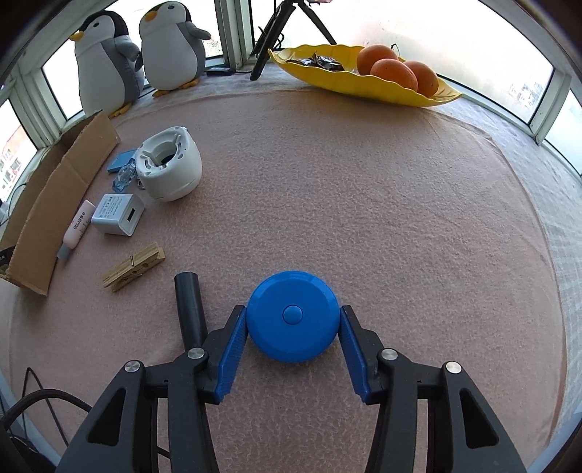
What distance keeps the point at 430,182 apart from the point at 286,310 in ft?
0.600

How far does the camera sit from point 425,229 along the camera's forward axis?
0.157m

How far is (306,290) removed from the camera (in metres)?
0.109

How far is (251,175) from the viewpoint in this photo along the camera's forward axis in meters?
0.184

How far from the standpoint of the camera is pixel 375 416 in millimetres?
101

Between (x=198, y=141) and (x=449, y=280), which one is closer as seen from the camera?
(x=449, y=280)

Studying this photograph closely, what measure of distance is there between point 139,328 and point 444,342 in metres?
0.213

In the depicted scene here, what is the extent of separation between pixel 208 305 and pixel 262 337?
52 millimetres

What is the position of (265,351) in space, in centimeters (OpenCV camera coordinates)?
(-1.3, 4.9, 10.3)

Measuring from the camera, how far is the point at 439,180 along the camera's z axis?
182 millimetres

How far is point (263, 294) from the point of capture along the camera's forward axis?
0.109m

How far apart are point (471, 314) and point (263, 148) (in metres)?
0.231

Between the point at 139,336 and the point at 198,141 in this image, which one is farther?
the point at 198,141

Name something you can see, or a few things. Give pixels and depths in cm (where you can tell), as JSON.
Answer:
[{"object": "pink tube", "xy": [78, 227]}, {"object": "white charger", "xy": [118, 219], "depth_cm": 14.3}, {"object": "black tube", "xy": [189, 306], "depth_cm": 12.2}, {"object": "blue round disc", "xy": [291, 320], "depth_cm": 10.4}, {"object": "yellow dish", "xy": [400, 95], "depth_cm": 20.5}, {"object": "tripod leg", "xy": [268, 44]}]

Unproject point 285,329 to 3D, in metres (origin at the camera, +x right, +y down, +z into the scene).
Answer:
(-0.003, 0.036, 0.103)

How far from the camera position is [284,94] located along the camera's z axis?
0.846ft

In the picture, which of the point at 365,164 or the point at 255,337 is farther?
the point at 365,164

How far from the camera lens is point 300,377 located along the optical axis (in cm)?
11.5
